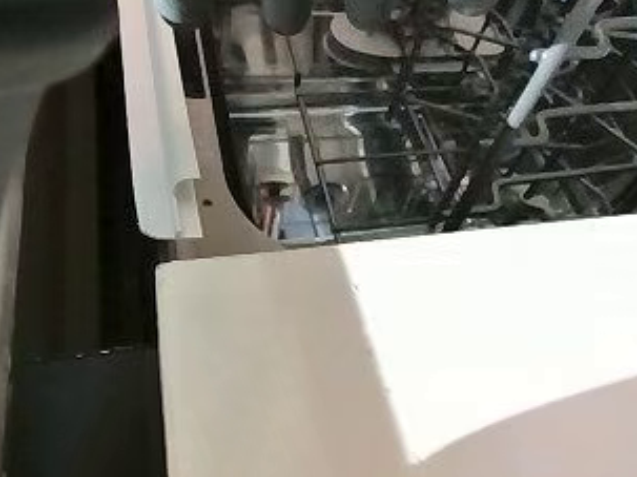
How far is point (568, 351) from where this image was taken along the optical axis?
14.1 centimetres

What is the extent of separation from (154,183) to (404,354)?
0.079 metres

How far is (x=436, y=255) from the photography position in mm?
149

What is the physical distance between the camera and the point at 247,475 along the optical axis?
11.5 centimetres

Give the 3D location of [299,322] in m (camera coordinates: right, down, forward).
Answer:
(-0.004, 0.017, 0.133)

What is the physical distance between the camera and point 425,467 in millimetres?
122

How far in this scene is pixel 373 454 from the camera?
0.399 ft

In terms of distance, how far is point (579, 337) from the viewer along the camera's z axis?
0.143 m

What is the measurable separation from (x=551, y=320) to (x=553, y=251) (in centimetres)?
1.9

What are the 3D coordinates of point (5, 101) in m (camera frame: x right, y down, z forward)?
(-0.025, -0.011, 0.052)

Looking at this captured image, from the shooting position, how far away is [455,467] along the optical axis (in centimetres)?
12.3

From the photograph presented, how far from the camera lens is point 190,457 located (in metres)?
0.115

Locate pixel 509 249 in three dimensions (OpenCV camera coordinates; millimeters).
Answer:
(43, 2, 154)

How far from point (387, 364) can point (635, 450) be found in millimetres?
49

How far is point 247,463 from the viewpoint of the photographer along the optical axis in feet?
0.383
